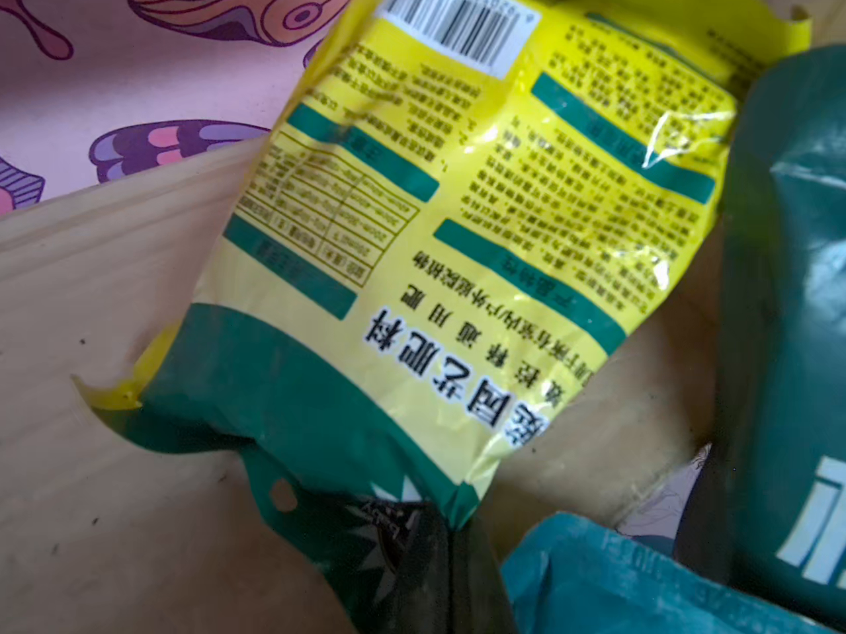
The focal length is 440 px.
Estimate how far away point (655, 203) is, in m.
0.08
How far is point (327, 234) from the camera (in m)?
0.09
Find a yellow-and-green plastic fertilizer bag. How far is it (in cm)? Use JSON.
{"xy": [440, 193], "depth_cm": 8.6}
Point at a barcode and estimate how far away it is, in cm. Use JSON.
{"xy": [456, 21], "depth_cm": 8.6}
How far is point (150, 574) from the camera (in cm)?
9.9
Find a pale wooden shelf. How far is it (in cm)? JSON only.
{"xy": [10, 411], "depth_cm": 11.7}
